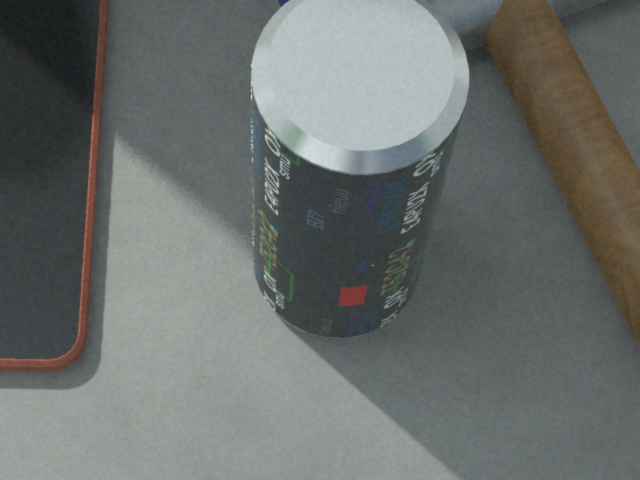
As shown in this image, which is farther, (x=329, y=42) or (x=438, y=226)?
(x=438, y=226)

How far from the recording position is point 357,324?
0.484 m

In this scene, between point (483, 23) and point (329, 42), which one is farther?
point (483, 23)

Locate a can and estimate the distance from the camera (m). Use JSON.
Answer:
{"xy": [350, 156], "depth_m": 0.376}

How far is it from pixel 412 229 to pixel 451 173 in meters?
0.098

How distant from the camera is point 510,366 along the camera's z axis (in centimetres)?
49.8

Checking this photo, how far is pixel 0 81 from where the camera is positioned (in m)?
0.519

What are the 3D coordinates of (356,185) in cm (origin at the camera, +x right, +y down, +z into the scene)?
(0.9, -1.3, 38.5)

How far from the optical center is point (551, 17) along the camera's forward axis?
0.517m

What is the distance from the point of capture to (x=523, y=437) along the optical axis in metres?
0.490

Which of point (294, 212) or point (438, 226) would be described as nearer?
point (294, 212)

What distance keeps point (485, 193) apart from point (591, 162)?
0.128 feet

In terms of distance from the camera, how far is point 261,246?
0.462 metres

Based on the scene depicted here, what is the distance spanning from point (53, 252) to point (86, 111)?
0.163 ft

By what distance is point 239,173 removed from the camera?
519 mm

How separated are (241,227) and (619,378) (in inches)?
5.05

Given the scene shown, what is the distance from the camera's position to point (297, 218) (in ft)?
1.361

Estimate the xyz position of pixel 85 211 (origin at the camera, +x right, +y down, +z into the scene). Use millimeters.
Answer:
(-74, -9, 503)
